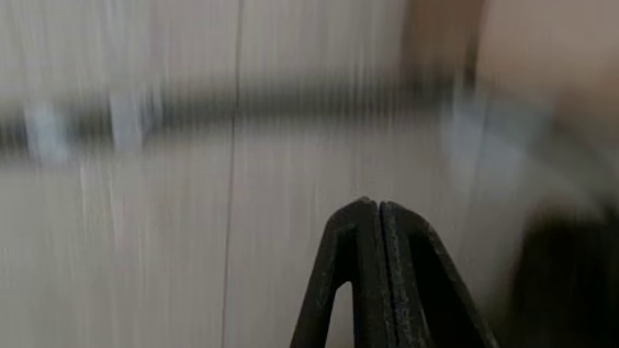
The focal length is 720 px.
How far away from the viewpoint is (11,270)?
1.844 ft

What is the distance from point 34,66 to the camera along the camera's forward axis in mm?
512

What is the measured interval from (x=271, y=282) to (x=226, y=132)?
0.14m

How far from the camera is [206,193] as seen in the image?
0.57 meters

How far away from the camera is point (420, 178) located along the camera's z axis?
0.59 meters

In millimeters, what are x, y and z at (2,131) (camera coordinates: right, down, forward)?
(-225, -30, 522)

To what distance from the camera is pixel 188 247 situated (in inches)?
22.85

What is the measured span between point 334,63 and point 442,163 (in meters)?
0.13

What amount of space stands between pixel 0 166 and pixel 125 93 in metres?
0.11

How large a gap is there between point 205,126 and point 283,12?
10.2 centimetres

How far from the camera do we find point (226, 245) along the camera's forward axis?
1.917ft

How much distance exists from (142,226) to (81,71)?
128 mm

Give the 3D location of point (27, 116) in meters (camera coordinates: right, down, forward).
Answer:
(-0.206, -0.041, 0.522)

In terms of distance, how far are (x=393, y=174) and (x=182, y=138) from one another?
6.78 inches

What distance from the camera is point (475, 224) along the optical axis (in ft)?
2.01

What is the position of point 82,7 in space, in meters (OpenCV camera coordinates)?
(-0.157, -0.114, 0.504)

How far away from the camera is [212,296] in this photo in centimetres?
59.5

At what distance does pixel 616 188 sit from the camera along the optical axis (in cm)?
62.8
